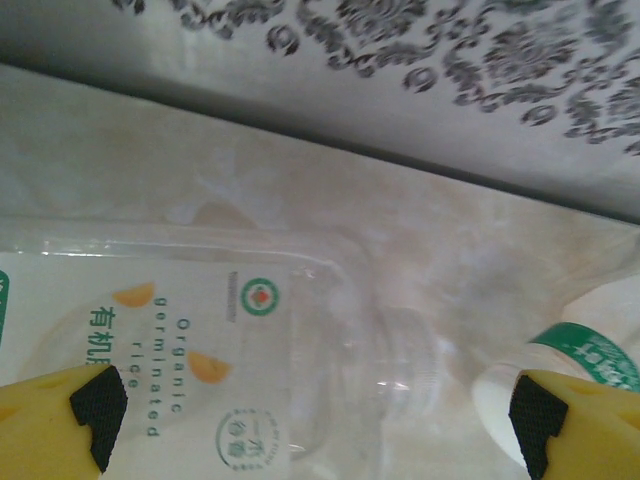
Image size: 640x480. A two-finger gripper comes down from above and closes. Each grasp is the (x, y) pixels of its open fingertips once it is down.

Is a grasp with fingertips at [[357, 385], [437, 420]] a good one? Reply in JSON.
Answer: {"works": false, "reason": "slips"}

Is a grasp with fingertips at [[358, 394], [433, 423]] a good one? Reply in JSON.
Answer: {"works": false, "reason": "slips"}

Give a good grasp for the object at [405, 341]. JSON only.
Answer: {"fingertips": [[367, 346], [452, 372]]}

